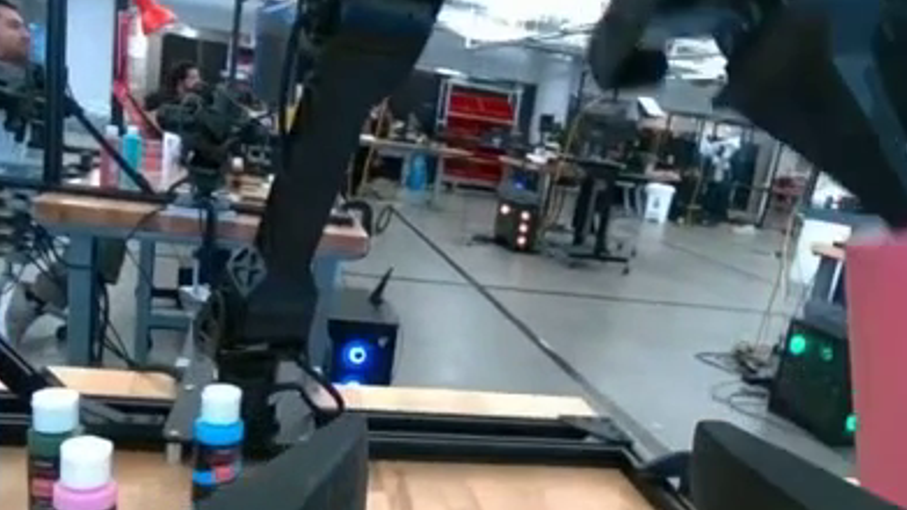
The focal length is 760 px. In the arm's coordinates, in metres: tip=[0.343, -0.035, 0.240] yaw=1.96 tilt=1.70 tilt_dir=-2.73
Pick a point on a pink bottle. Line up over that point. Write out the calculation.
Pink bottle: pixel (86, 492)
Spot straight below the gripper: below the picture
Offset right in the picture ≈ -0.205 m
Offset up in the picture ≈ 0.285 m
Picture right, in the arm's axes = (cos(yaw), sin(yaw)) = (cos(1.96), sin(1.96)) = (-0.379, 0.925)
Picture up, in the arm's axes = (-sin(yaw), cos(yaw)) = (-0.925, -0.379)
Move = offset right × picture right + offset up × picture up = -0.205 × (-0.379, 0.925) + 0.285 × (-0.925, -0.379) = (-0.186, -0.298) m
New position = tip + move = (0.343, -0.035) + (-0.186, -0.298) = (0.157, -0.333) m
Length of the move = √((-0.186)² + (-0.298)²) = 0.351 m
Lined up already (within 0.02 m)? 0.351 ≥ 0.02, so no
